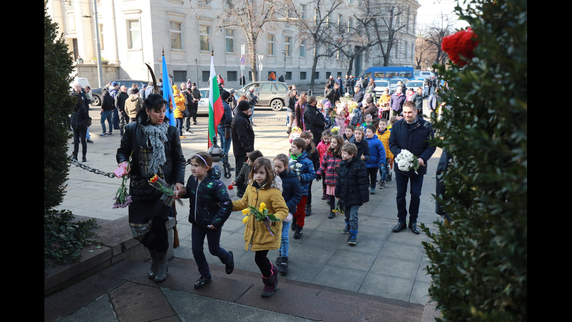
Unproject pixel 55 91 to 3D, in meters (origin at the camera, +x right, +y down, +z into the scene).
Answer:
(-2.38, -0.72, 4.32)

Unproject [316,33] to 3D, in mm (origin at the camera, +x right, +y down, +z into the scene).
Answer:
(2503, -10643, 34875)

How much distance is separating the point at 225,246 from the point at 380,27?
5170 cm

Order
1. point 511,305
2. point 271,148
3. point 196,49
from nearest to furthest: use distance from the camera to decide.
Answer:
point 511,305
point 271,148
point 196,49

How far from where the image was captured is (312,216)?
24.2 ft

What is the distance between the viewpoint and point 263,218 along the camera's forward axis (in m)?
4.15

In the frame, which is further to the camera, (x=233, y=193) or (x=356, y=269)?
(x=233, y=193)

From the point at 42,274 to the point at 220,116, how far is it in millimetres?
5507

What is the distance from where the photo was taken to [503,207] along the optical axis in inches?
65.6

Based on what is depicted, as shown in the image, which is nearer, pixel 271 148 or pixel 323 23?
pixel 271 148

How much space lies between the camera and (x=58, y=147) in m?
4.44

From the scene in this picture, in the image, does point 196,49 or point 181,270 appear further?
point 196,49

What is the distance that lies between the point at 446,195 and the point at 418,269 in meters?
3.24

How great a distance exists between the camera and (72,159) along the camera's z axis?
15.6 ft

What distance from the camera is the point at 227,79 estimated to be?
124ft

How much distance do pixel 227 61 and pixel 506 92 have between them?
3748cm

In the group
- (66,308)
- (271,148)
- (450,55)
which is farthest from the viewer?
(271,148)

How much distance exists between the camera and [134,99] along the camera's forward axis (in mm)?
12312

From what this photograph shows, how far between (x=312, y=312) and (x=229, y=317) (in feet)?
2.48

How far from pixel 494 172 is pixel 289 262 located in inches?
161

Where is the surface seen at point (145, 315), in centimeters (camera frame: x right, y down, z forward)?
(-128, 139, 379)

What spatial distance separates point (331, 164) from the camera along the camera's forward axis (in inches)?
269

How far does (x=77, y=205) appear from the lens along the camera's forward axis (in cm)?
784
